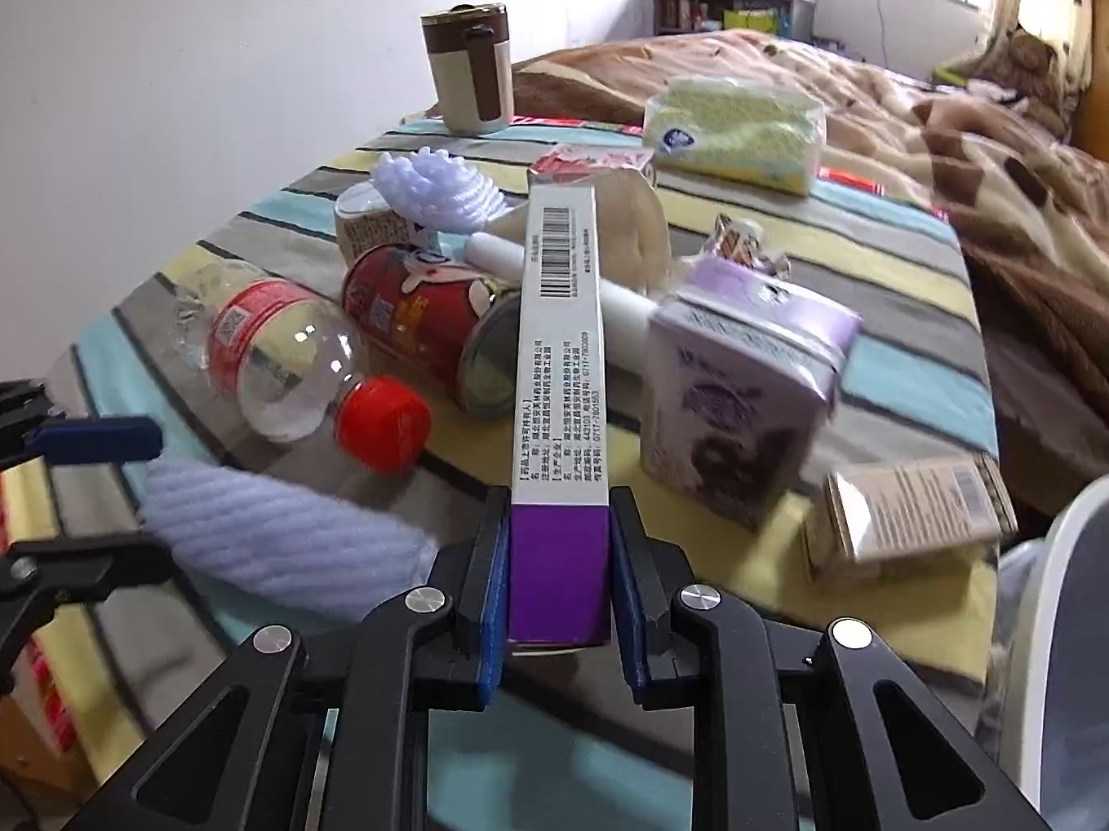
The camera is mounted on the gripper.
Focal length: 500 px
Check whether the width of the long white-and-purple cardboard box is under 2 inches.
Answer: yes
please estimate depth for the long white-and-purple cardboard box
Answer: 4.8 inches
